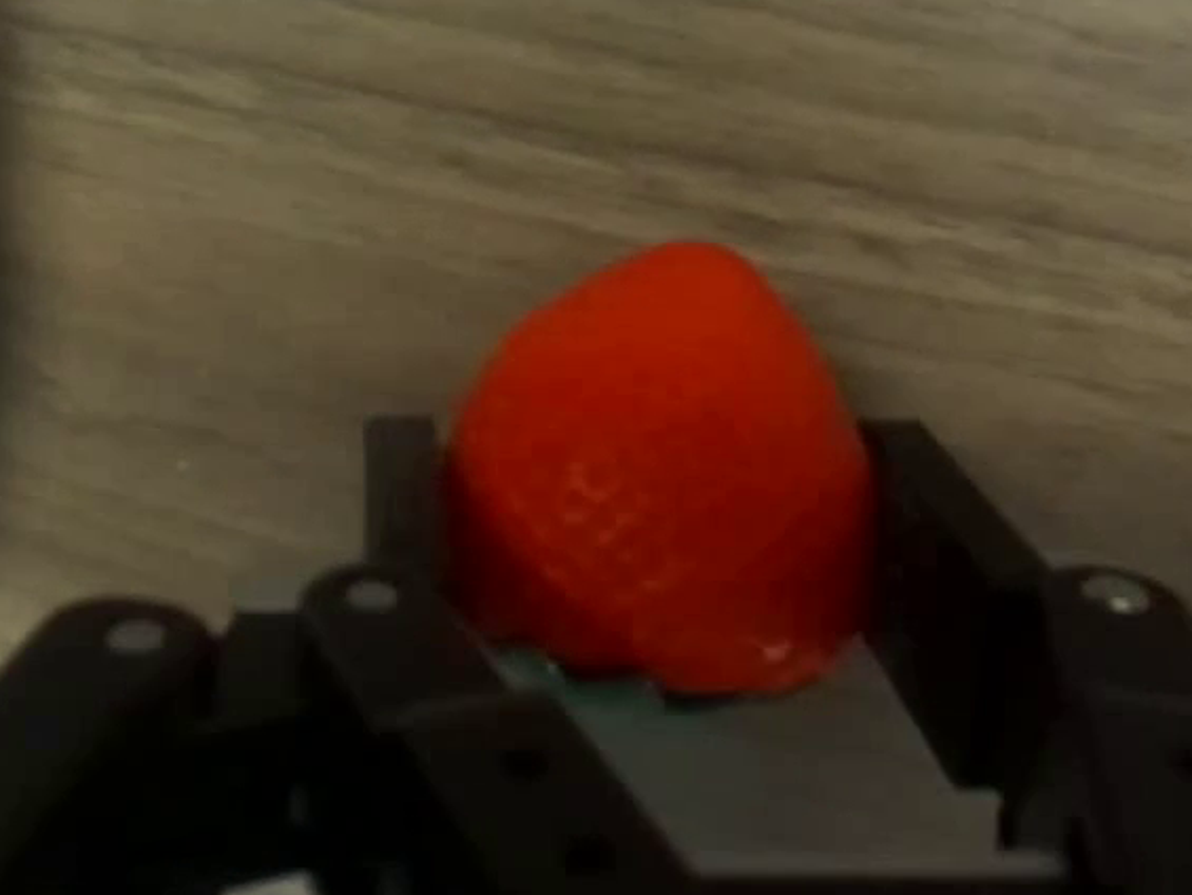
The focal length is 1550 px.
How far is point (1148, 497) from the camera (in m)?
0.18
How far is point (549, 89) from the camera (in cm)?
18.1
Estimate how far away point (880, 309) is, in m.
0.18
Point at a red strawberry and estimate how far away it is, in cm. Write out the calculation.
Position in the image: (659, 465)
Opposite edges: (660, 248), (660, 684)
Span in the image = 684 - 248 = 436 px
Physical span: about 4.4 cm
Distance from the camera = focal length * physical span / span in the image = 1550 * 4.4 / 436 = 15.6 cm
